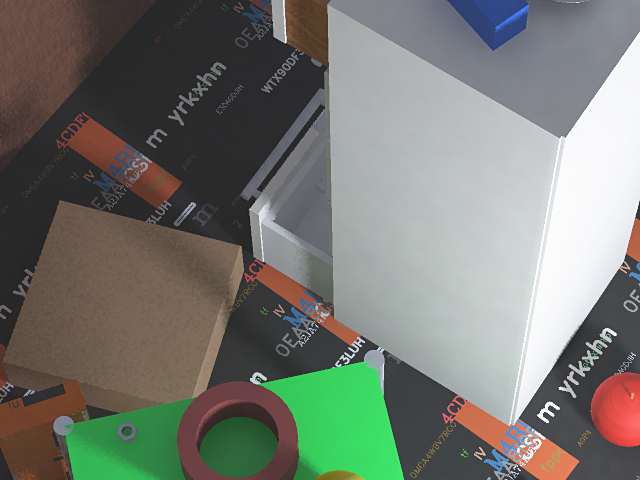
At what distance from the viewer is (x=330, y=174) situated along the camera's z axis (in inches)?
88.11

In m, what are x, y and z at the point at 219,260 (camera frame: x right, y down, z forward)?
(-0.105, 0.021, 2.491)

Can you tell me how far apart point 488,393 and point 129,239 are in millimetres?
409

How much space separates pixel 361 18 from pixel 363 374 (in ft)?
1.505

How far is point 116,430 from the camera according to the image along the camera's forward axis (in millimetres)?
2238

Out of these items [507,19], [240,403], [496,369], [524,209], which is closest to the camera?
[507,19]

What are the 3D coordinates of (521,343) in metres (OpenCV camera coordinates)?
(0.192, 0.099, 2.272)

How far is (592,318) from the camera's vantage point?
253.1 centimetres

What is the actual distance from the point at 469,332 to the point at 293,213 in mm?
287

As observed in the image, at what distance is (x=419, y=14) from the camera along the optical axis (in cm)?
191.7

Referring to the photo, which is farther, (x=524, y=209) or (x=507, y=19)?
(x=524, y=209)

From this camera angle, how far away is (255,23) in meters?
2.682

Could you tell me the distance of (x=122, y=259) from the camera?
249.3 cm

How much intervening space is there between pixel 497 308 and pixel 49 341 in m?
0.498

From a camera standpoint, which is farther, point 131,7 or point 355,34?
point 131,7

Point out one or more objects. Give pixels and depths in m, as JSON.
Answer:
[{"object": "box", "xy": [123, 310], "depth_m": 2.469}]

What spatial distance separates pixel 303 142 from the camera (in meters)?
2.474

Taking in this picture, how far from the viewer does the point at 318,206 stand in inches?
101.53
